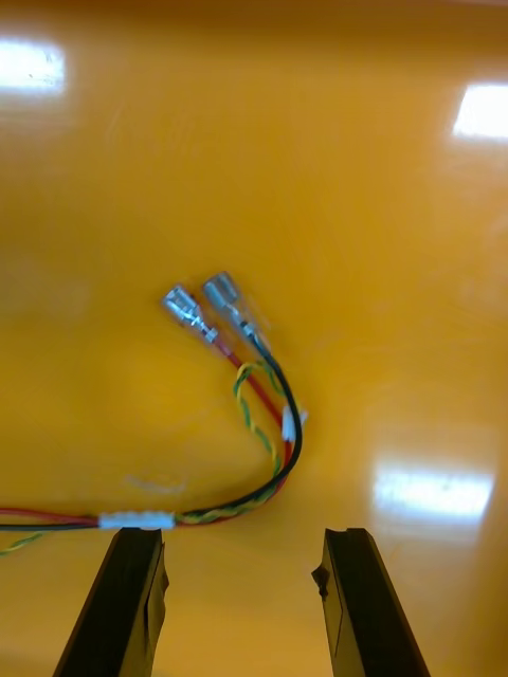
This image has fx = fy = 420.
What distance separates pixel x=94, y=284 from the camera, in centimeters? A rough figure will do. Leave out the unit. 11
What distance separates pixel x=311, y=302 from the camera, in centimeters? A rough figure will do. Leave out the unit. 11
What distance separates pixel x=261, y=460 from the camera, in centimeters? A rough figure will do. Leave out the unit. 12
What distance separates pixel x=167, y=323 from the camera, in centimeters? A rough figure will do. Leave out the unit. 11
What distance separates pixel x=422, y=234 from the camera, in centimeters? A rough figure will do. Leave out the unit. 10
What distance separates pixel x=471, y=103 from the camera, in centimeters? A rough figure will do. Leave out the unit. 9
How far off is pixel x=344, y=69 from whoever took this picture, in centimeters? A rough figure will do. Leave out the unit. 9
